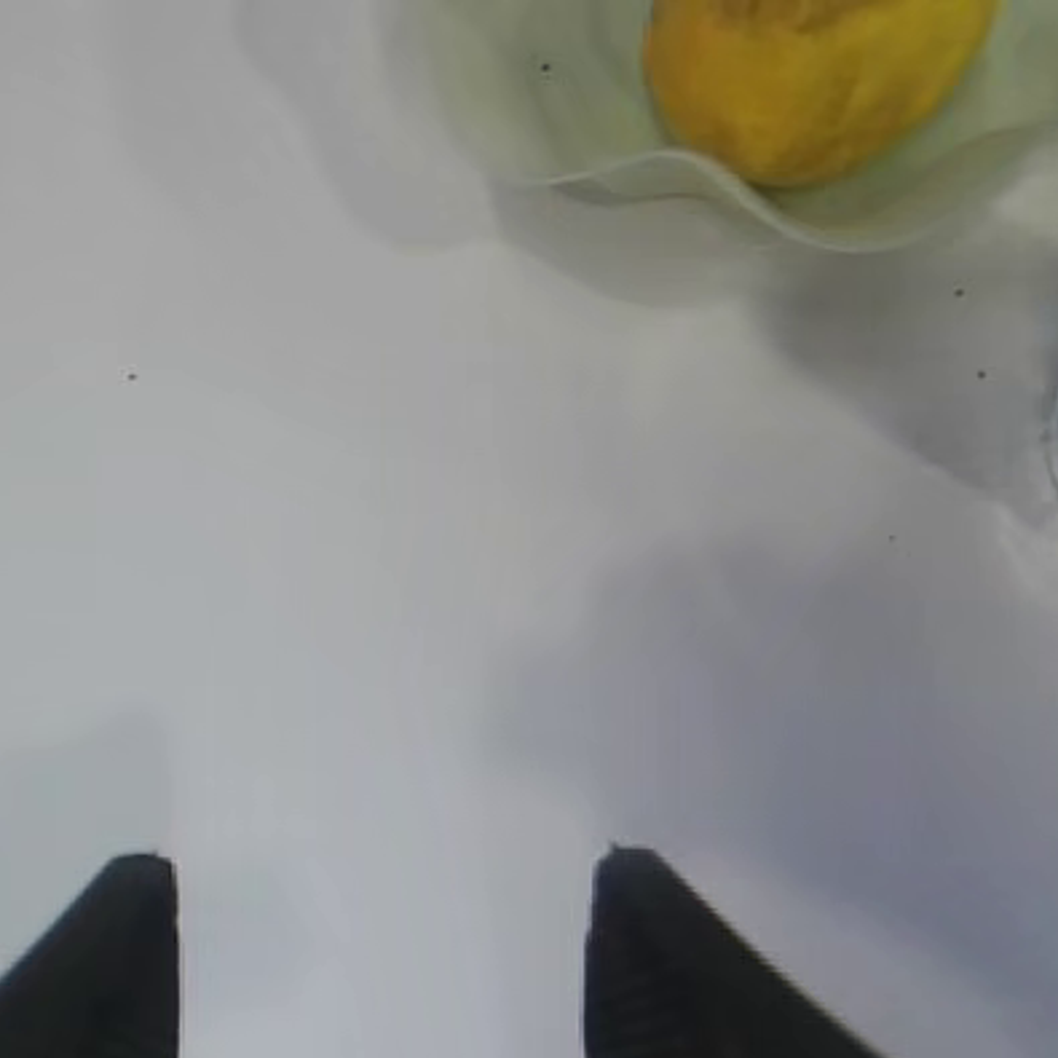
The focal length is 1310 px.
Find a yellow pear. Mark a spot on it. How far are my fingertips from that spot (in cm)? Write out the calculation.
Where the fingertips would meet: pixel (380, 946), depth ≈ 12.0 cm
Yellow pear: pixel (791, 92), depth ≈ 27.8 cm
Forward = object depth - fingertip depth = 27.8 - 12.0 = 15.8 cm
Right of the fingertips ≈ 8.9 cm
Down from the fingertips ≈ -13.8 cm
Total distance = √(forward² + right² + down²) = √(15.8² + 8.9² + (-13.8)²) = 22.8 cm
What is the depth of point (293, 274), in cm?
33.1
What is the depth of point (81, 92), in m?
0.360
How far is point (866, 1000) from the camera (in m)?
0.255
